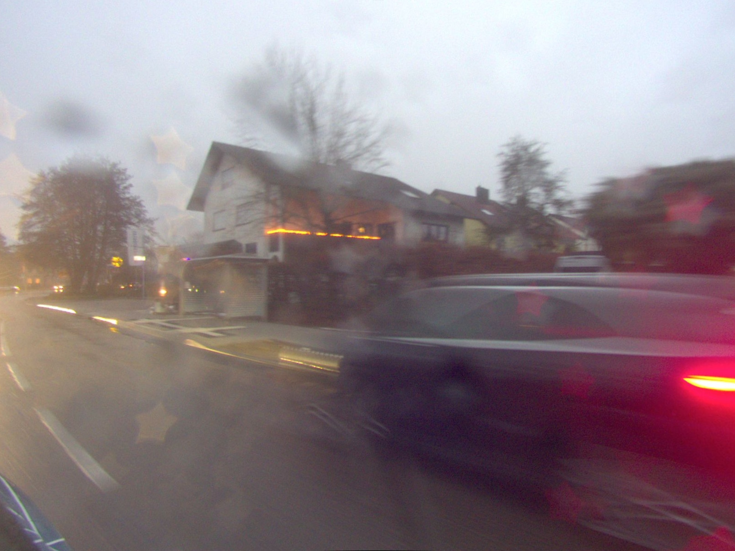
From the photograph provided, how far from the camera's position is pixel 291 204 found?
29.4m

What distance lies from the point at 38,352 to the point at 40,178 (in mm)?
61149

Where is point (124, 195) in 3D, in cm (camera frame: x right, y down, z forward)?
(-2822, -904, 5426)

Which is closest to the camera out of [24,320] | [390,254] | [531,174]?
[390,254]

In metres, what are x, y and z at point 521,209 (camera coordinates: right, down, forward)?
(8.90, -3.72, 26.22)

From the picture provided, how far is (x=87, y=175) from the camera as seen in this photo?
165ft

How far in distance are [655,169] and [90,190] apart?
53.4 m

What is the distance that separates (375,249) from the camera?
52.2ft

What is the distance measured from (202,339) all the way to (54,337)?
17.8 ft

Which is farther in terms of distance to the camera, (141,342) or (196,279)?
(196,279)

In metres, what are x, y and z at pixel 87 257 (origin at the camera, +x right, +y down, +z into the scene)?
(-31.95, -1.98, 53.42)

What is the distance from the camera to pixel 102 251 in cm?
5464

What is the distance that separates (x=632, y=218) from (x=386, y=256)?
7.40 m

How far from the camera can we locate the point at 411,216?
31.8 m

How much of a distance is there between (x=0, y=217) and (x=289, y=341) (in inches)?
668

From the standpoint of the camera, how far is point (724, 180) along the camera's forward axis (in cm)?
922

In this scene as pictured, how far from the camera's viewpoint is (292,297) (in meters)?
18.7

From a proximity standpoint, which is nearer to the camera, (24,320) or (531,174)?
(24,320)

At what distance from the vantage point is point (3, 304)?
2067 centimetres

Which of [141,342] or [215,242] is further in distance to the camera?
[215,242]

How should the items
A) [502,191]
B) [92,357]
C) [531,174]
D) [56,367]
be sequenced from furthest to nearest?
[502,191] → [531,174] → [92,357] → [56,367]

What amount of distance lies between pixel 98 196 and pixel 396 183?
3309 centimetres

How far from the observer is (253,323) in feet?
56.0
